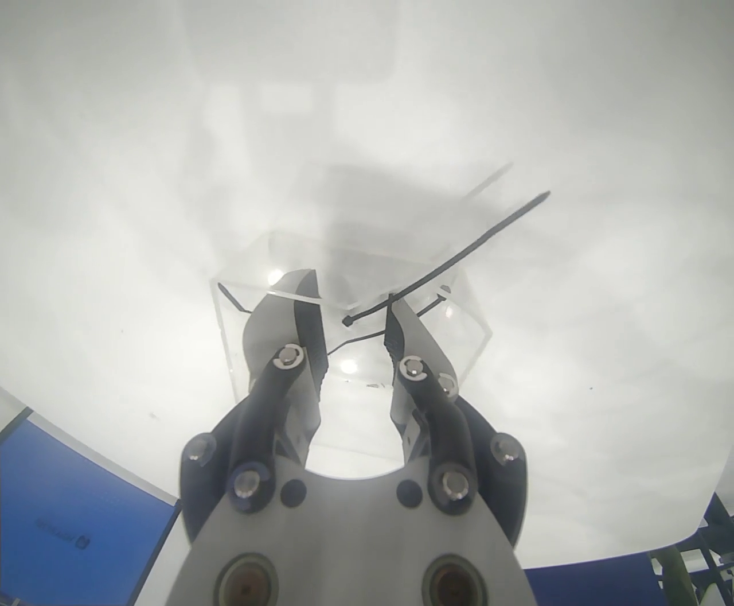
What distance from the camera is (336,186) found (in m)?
0.105

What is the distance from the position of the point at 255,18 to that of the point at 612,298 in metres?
0.172

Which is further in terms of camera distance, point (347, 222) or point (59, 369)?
point (59, 369)

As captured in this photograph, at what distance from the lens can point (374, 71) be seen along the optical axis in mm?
83

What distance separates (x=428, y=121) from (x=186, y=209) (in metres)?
0.104

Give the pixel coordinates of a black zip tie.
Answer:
(460, 256)

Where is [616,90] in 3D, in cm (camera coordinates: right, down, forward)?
(8.0, -6.6, 7.5)

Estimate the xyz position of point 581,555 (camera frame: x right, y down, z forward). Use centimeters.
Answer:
(29.8, 33.5, 32.5)

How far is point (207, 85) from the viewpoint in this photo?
90 millimetres

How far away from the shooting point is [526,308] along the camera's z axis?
0.125 metres

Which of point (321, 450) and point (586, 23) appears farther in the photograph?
point (321, 450)

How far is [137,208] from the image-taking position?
0.121m

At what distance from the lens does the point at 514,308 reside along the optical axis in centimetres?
12.5

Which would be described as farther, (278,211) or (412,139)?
(278,211)

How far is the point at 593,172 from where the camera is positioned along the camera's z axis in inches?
3.53

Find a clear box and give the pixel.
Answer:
(226, 338)

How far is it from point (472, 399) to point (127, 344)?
0.229m

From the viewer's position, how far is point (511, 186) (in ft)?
0.317

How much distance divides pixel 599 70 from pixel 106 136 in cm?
17.8
